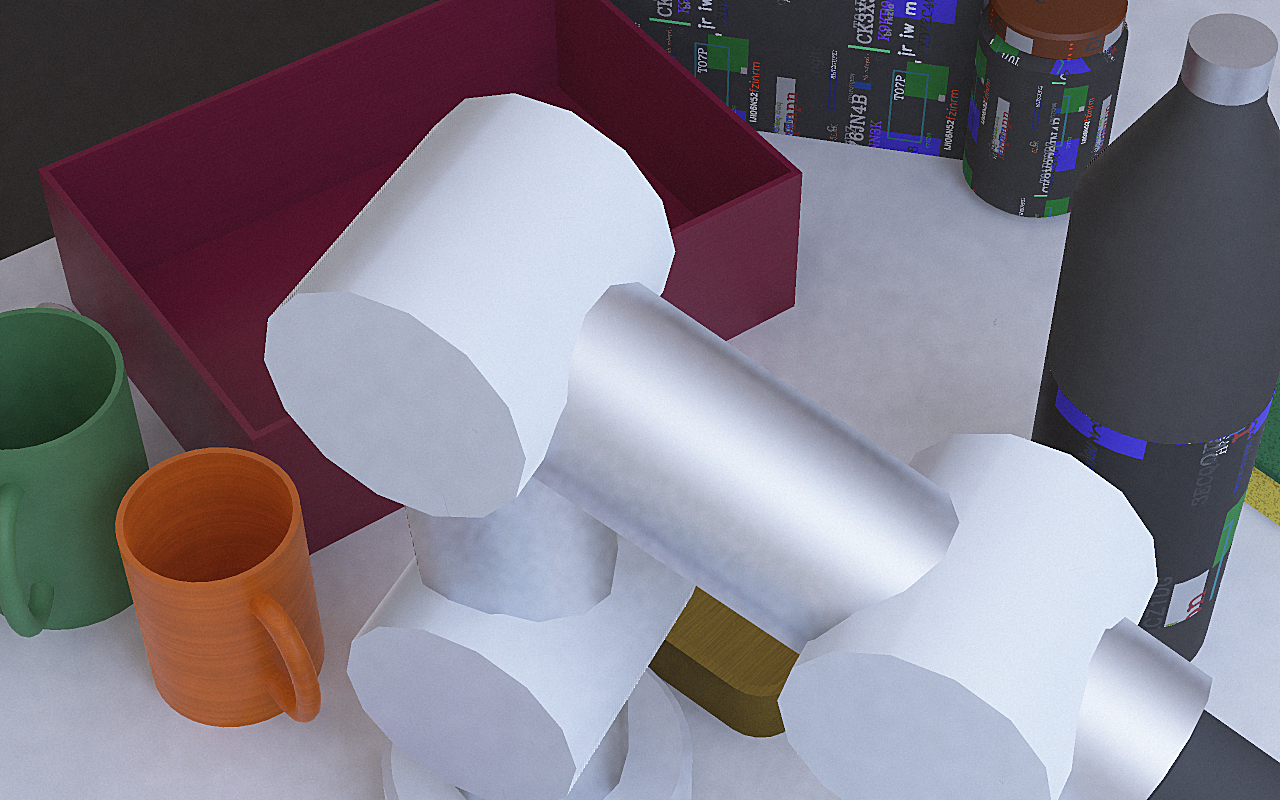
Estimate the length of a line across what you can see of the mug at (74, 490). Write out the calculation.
Physical span ≈ 13.8 cm
Edges: (74, 313), (74, 628)
Span in pixels = 628 - 313 = 315 px
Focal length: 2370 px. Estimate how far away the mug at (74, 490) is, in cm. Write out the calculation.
Distance from the camera = focal length × physical span / span in pixels = 2370 × 13.8 / 315 = 103.8 cm
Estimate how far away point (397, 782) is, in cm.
92.9
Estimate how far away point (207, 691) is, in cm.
97.2
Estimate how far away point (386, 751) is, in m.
0.942
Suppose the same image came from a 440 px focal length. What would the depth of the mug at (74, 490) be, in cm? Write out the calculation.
Distance from the camera = focal length × physical span / span in pixels = 440 × 13.8 / 315 = 19.3 cm
